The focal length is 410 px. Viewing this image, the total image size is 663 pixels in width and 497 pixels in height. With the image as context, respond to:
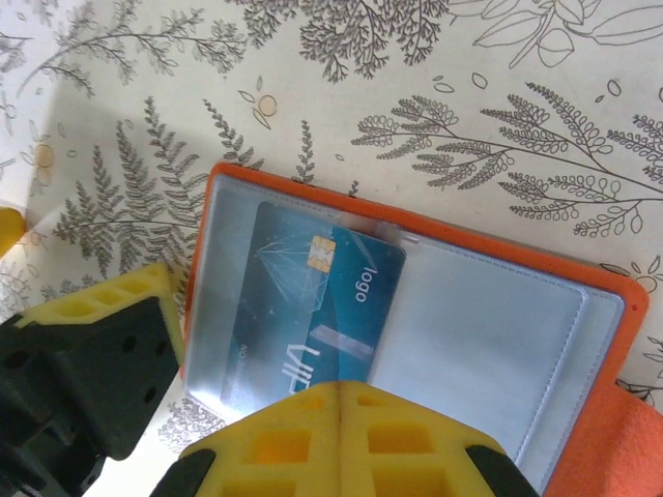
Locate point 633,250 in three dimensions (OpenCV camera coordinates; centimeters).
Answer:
(8.3, 0.1, 11.1)

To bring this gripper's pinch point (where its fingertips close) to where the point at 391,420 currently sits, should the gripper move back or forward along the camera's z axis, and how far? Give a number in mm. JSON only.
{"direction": "back", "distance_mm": 22}

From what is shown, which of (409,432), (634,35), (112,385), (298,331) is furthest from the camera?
(298,331)

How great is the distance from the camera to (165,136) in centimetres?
16.5

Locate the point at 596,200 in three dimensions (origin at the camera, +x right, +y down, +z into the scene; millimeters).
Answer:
(74, -13, 113)

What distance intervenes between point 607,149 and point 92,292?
0.538 ft

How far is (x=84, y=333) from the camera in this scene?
114mm

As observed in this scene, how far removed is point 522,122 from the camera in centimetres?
11.6

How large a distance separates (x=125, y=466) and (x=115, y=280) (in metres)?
0.12

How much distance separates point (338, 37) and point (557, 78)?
68 mm

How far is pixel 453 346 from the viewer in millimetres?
129

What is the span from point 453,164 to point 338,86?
1.82 inches

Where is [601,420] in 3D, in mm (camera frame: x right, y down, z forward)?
(78, 50, 117)

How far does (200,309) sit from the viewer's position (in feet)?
0.56

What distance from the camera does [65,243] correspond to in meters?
0.20

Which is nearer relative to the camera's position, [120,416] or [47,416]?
[47,416]

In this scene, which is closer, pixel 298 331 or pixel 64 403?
pixel 64 403

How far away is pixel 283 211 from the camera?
0.15m

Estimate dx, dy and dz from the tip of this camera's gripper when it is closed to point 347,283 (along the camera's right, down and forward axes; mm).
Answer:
(3, -24, 46)

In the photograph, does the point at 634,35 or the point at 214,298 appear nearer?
the point at 634,35

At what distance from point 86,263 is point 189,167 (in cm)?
8.0

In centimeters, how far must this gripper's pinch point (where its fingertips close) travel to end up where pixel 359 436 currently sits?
2.7

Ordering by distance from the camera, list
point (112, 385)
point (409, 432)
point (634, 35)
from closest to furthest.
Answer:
point (409, 432) → point (634, 35) → point (112, 385)

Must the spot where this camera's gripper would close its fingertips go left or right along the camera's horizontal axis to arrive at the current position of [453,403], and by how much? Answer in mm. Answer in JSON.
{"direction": "right", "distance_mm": 38}

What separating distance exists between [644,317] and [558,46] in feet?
0.26

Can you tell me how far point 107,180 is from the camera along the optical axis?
0.18 m

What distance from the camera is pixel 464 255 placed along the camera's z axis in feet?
0.41
